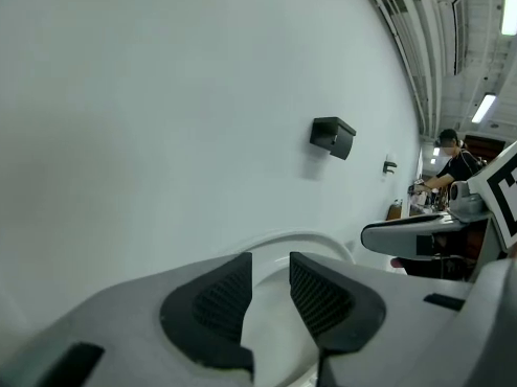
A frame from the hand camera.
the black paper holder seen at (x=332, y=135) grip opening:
11.7 centimeters
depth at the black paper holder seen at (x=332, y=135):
52.2 centimeters
